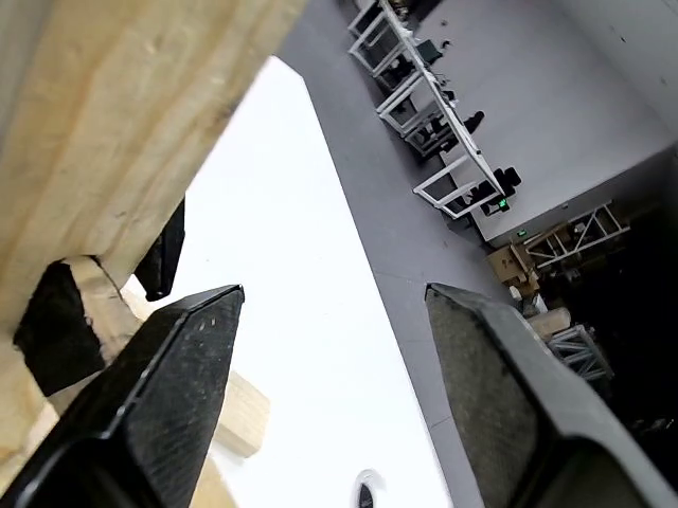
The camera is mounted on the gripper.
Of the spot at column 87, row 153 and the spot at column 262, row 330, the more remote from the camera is the spot at column 262, row 330.
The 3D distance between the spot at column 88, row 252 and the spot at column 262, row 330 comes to 0.19 metres.
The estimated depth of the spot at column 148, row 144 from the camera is 0.07 metres.
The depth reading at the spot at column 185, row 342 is 0.07 metres.
